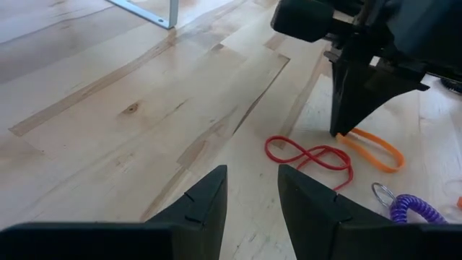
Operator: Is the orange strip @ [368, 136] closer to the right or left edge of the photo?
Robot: Right
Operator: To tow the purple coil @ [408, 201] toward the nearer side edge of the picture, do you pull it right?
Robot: Yes
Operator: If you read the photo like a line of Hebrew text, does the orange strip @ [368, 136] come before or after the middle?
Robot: Before
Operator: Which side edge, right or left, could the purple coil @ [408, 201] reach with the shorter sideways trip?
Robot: Right
